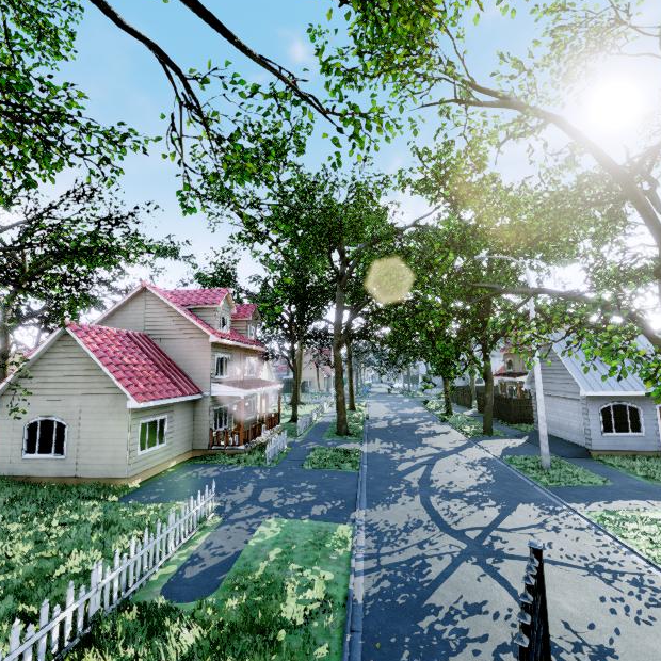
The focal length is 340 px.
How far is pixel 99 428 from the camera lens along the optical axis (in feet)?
45.1

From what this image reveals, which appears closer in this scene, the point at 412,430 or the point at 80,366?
the point at 80,366

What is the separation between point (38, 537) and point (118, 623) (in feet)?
15.3

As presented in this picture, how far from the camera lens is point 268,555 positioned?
8.57 metres

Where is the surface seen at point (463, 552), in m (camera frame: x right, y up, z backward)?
(3.38, -5.68, -8.75)

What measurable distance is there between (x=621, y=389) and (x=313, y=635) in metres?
18.5

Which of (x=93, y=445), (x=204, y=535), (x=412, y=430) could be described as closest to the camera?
(x=204, y=535)

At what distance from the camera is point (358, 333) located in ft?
124

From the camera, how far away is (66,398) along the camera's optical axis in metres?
14.1

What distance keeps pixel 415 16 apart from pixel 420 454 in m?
18.1

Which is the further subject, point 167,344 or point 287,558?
point 167,344

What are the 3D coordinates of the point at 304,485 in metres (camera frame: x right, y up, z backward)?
(-1.05, -6.24, -13.73)

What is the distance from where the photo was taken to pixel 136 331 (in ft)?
63.9

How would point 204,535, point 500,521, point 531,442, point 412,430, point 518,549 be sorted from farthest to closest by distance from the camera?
1. point 412,430
2. point 531,442
3. point 500,521
4. point 204,535
5. point 518,549

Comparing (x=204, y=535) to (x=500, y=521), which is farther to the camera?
(x=500, y=521)

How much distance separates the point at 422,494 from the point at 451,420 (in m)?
19.2

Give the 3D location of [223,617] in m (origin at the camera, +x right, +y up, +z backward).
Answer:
(-2.02, -5.43, -6.47)

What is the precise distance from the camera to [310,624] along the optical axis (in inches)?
251

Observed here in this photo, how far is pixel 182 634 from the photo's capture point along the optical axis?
568 cm

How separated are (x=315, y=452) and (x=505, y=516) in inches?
401

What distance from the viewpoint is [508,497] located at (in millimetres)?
12462

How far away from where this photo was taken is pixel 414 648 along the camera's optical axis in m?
5.79

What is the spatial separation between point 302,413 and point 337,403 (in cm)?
1275
